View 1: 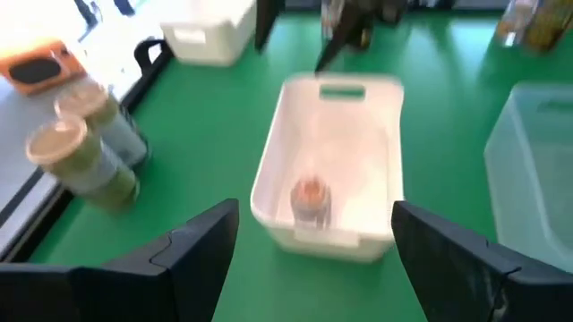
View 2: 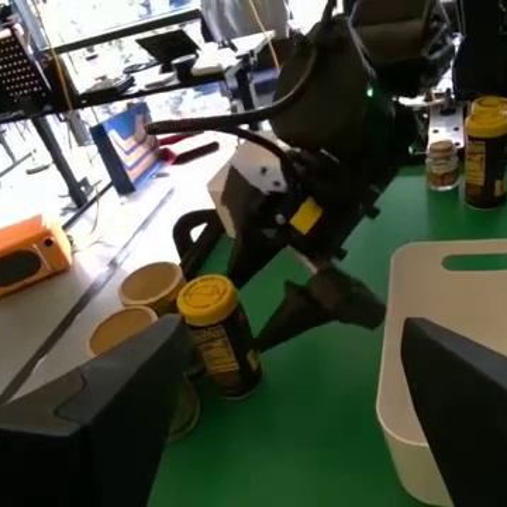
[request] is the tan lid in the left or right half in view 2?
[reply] Left.
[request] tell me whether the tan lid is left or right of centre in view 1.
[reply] Left.
